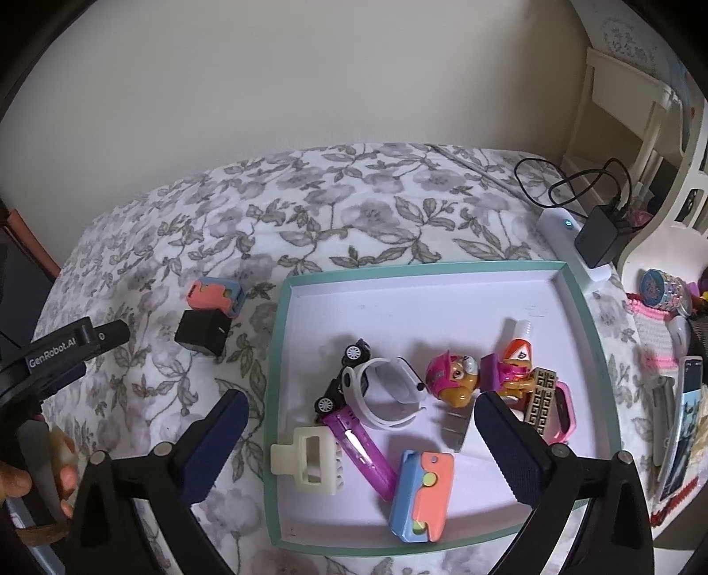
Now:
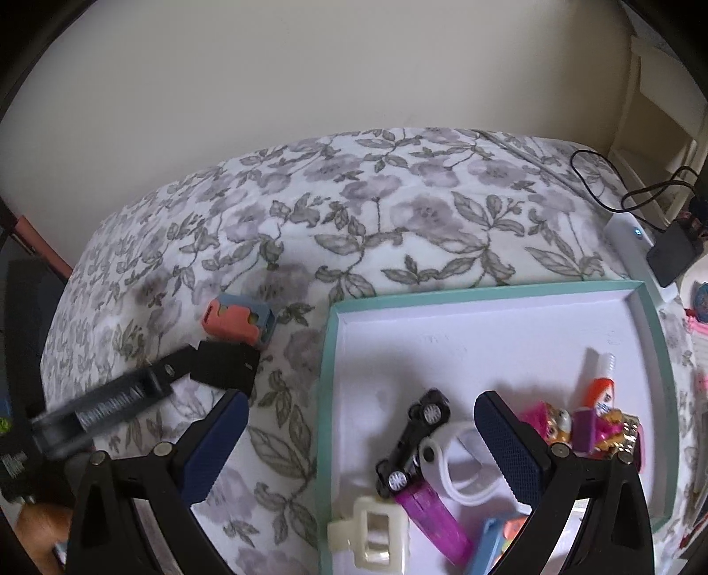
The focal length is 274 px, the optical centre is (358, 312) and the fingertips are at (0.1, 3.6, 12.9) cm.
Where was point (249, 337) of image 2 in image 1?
[223, 306]
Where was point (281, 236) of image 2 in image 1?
[254, 232]
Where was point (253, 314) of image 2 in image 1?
[228, 290]
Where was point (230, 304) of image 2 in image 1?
[210, 283]
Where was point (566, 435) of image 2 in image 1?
[473, 377]
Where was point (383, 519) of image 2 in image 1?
[315, 442]
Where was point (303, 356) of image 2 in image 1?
[264, 322]
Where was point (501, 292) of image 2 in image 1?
[422, 268]
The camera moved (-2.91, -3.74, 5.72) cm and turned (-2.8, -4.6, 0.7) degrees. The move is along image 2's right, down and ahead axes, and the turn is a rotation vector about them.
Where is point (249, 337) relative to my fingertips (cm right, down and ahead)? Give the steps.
Match in image 1: (223, 306)
Lens distortion: small
With the camera's turn undone = (223, 306) rotated by (2.8, 4.6, -0.7) degrees = (249, 294)
Parallax in y = 294 - 337 = -43 px
Pixels from centre = 294 - 312 = -18 px
Depth = (focal length * move down - pixels from centre * move ahead) / parallax = (274 * (-3.74) - (-18) * 5.72) / (-43) = (-1024.76 - (-102.96)) / (-43) = -921.8 / (-43) = 21.4 cm
Right of the camera: about -9.1 cm
Down from the camera: about 2.1 cm
Offset = (right, down, depth) - fingertips = (-9.1, 2.1, 21.4) - (0.1, 3.6, 12.9) = (-9.2, -1.5, 8.5) cm
Is that point where the fingertips would close? no
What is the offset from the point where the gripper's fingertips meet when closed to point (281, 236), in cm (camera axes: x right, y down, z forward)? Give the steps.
Match in image 1: (254, 232)
Lens distortion: too large to triangulate
Estimated depth: about 28.0 cm
Right of the camera: about -8.4 cm
Down from the camera: about -8.2 cm
Offset = (right, down, depth) - fingertips = (-8.4, -8.2, 28.0) - (0.1, 3.6, 12.9) = (-8.5, -11.8, 15.1) cm
Is that point where the fingertips would close? no
